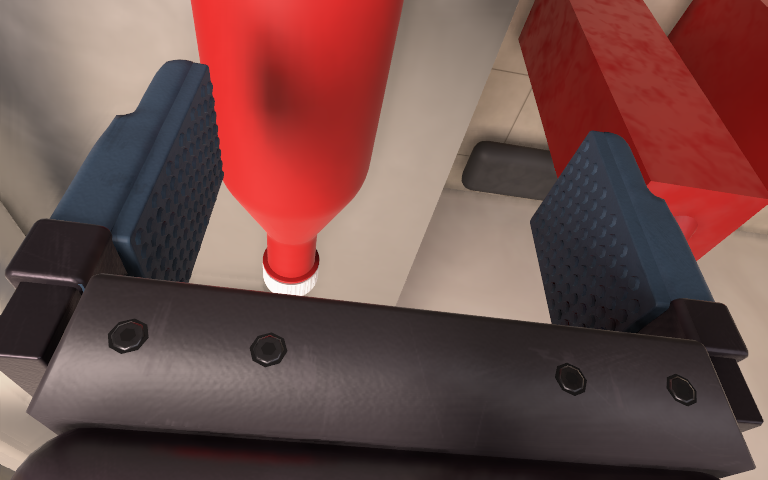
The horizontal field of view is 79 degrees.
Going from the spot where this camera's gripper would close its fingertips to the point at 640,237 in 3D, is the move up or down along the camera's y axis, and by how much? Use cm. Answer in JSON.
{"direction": "down", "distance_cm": 2.3}

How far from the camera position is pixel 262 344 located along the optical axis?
62mm

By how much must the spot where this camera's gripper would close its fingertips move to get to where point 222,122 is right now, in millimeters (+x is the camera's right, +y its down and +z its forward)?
(-62, -19, 41)

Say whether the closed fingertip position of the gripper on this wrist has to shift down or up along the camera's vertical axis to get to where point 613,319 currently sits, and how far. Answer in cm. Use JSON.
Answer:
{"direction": "down", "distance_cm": 4.1}

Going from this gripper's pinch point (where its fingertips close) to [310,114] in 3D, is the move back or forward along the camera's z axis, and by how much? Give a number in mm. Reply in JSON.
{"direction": "forward", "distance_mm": 28}

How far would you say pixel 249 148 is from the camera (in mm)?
171

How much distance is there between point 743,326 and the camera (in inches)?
56.50

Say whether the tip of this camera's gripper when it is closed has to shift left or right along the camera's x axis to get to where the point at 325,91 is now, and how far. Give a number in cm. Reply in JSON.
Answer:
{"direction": "left", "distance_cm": 2.2}

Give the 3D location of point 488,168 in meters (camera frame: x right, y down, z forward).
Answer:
(0.306, -0.209, 1.369)

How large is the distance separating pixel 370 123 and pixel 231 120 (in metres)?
0.051

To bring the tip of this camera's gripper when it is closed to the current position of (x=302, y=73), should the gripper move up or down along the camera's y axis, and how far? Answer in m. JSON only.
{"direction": "up", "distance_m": 0.028}

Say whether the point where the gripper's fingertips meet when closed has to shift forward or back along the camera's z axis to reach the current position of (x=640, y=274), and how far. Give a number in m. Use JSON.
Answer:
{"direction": "back", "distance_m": 0.035}

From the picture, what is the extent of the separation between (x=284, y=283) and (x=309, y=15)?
17.6 cm

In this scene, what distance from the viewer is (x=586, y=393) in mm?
67

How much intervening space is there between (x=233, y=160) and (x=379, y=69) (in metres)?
0.067

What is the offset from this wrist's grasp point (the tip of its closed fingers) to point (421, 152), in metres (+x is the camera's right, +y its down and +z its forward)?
(0.018, -0.025, 0.130)

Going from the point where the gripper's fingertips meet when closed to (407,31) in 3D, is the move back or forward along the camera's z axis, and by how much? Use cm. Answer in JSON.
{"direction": "forward", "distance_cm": 7.5}

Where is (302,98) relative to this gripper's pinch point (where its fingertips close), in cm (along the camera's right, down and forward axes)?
(-2.9, -2.2, 2.2)

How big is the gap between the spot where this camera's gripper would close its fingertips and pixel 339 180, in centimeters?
6.5

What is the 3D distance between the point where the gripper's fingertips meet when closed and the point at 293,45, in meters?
0.045
